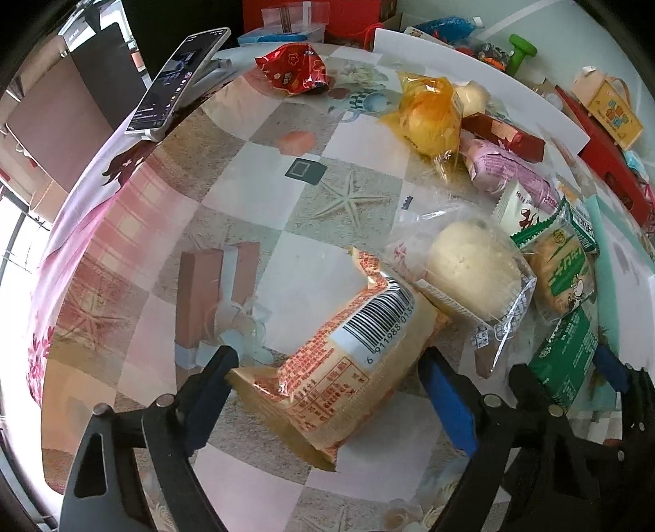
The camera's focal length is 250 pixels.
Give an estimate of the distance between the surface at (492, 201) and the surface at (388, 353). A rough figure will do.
16 centimetres
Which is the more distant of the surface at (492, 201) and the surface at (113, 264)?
The surface at (492, 201)
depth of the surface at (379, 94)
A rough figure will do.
20 centimetres
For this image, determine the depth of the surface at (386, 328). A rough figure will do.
9 centimetres
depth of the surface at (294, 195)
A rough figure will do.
15 centimetres
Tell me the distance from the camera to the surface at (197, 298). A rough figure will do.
13 centimetres
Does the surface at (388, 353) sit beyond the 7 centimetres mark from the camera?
Yes
